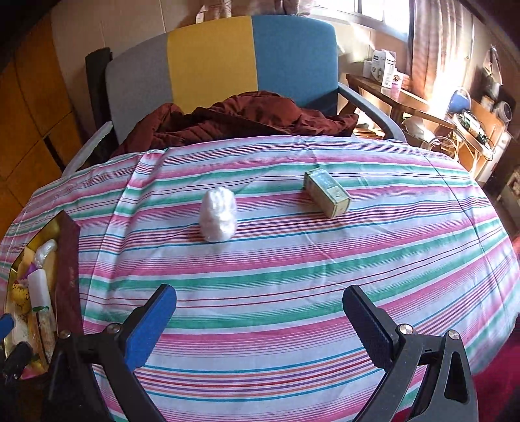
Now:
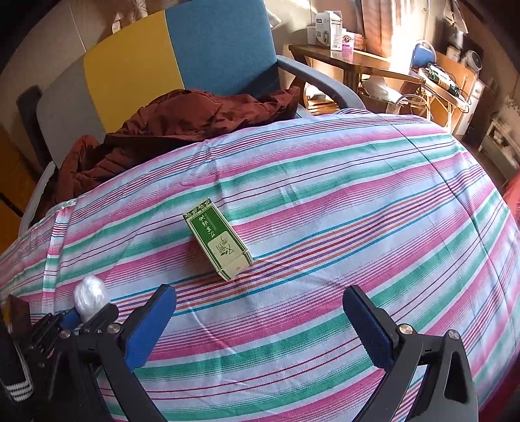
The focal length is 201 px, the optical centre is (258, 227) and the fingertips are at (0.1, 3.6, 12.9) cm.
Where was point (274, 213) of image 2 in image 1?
[354, 189]
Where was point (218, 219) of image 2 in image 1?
[331, 179]
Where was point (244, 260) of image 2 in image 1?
[346, 204]
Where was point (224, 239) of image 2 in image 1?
[337, 189]
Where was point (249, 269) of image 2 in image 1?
[342, 215]
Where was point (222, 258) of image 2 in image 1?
[337, 198]
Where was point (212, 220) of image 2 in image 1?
[327, 178]
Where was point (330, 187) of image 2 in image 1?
[386, 184]
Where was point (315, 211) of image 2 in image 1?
[378, 194]
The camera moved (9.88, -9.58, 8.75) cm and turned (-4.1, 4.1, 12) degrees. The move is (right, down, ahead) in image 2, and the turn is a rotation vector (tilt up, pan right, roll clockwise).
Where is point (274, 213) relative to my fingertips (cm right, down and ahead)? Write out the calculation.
Same point in image 1: (354, 189)
Lens distortion: too large to triangulate
Depth by eye ≈ 20.6 cm
Right of the camera = (x - centre x) × depth / focal length = (274 - 258) × 20.6 / 201 = 1.6 cm
Down from the camera = (y - centre y) × depth / focal length = (213 - 227) × 20.6 / 201 = -1.4 cm
From the fingertips = (right, down, depth) - fingertips = (1.6, -1.4, 20.6) - (0.1, 3.6, 12.9) = (1.5, -5.0, 7.7) cm
Between the fingers? no
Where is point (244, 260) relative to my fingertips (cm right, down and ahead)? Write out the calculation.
Same point in image 1: (346, 204)
Lens distortion: small
With the camera's turn undone = (346, 204) rotated by (4.1, -4.1, -12) degrees = (323, 174)
Disparity in y = 174 - 260 = -86 px
Pixels from centre = 174 - 227 = -53 px
Depth = (focal length × move down - pixels from centre × move ahead) / disparity = (201 × (-9.58) - (-53) × 8.75) / (-86) = (-1925.58 - (-463.75)) / (-86) = -1461.83 / (-86) = 17.0 cm
Right of the camera = (x - centre x) × depth / focal length = (244 - 258) × 17.0 / 201 = -1.2 cm
Down from the camera = (y - centre y) × depth / focal length = (260 - 227) × 17.0 / 201 = 2.8 cm
From the fingertips = (right, down, depth) - fingertips = (-1.2, 2.8, 17.0) - (0.1, 3.6, 12.9) = (-1.3, -0.8, 4.1) cm
Between the fingers? no
